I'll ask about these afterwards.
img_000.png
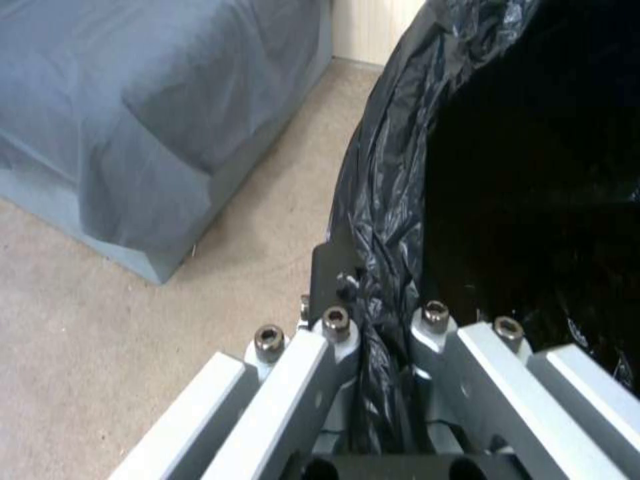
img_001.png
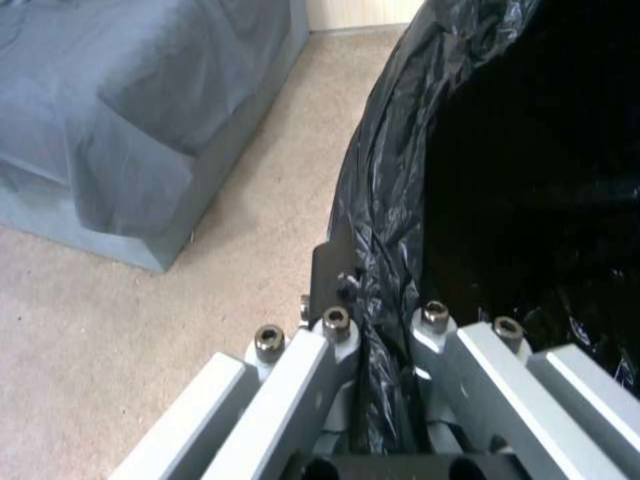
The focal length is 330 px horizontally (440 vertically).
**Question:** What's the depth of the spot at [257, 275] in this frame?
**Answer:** 59.8 centimeters, roughly.

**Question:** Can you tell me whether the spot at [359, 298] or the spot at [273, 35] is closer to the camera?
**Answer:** Should be the spot at [359, 298].

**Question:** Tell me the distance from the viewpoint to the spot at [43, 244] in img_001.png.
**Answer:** 81.4 centimeters, roughly.

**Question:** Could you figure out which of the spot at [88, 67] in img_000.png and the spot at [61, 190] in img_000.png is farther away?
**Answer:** Looks like the spot at [61, 190] in img_000.png.

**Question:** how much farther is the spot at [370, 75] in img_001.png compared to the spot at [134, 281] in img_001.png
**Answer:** By about 18.7 centimeters.

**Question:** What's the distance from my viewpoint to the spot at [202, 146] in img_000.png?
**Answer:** I'd say 52.6 centimeters.

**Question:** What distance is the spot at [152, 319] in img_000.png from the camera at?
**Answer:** About 57.6 centimeters from the camera.

